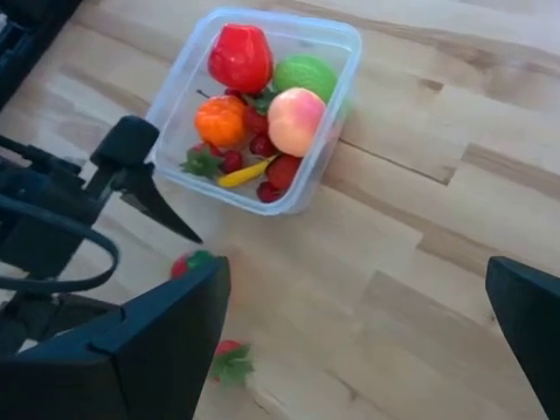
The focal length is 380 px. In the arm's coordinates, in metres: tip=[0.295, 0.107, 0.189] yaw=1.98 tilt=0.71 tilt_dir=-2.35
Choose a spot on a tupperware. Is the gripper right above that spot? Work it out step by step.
Tupperware: at (256, 110)
Where the gripper would land: (428, 303)
Offset right in the picture ≈ -0.139 m
Offset up in the picture ≈ 0.174 m
Picture right, in the arm's axes = (cos(yaw), sin(yaw)) = (cos(1.98), sin(1.98)) = (-0.398, 0.917)
Picture up, in the arm's axes = (-sin(yaw), cos(yaw)) = (-0.917, -0.398)
Move = offset right * picture right + offset up * picture up = -0.139 * (-0.398, 0.917) + 0.174 * (-0.917, -0.398) = (-0.104, -0.197) m
Goal = tip + move = (0.295, 0.107) + (-0.104, -0.197) = (0.191, -0.090) m
Distance to move = sqrt((-0.104)^2 + (-0.197)^2) = 0.223 m
Lined up (within 0.02 m)? 0.223 >= 0.02, so no
